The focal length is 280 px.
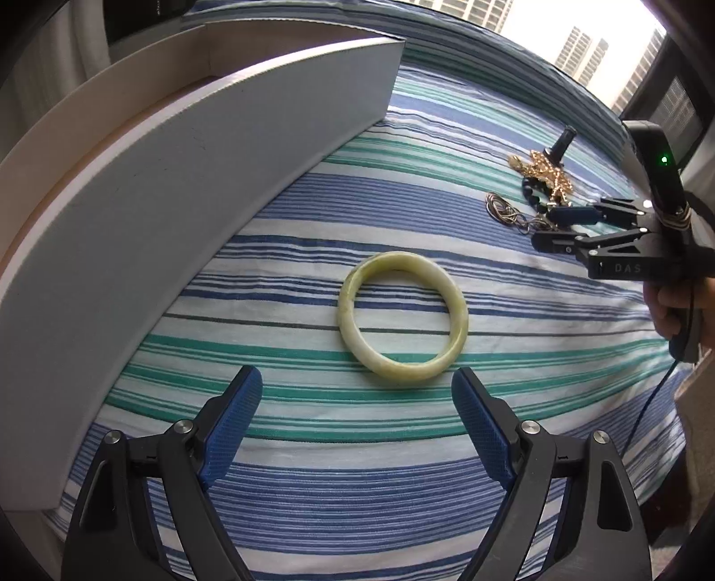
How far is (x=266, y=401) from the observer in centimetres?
12.9

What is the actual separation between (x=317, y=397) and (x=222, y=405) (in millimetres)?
63

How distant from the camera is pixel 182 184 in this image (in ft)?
0.34

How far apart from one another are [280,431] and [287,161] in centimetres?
16.7

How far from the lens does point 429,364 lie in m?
0.14

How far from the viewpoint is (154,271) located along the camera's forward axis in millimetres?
115

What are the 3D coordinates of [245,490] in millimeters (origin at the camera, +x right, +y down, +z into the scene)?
(-55, 98, 106)

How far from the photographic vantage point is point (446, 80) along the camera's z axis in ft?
1.19

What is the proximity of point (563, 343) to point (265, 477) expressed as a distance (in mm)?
227

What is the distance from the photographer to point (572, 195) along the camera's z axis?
0.28 meters

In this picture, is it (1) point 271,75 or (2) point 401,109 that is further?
(2) point 401,109

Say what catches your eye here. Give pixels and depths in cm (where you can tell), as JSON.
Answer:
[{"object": "striped cloth", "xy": [358, 469], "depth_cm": 12.0}, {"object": "white open box", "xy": [188, 170], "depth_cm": 10.1}, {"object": "pale green jade bangle", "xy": [402, 318]}]

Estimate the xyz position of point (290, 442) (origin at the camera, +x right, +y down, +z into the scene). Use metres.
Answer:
(-0.032, 0.073, 0.122)

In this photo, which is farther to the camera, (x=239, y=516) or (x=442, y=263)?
(x=442, y=263)

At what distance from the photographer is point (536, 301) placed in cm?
18.3

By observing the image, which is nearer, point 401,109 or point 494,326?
point 494,326

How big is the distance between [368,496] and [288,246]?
153 millimetres

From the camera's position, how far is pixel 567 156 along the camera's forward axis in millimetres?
340
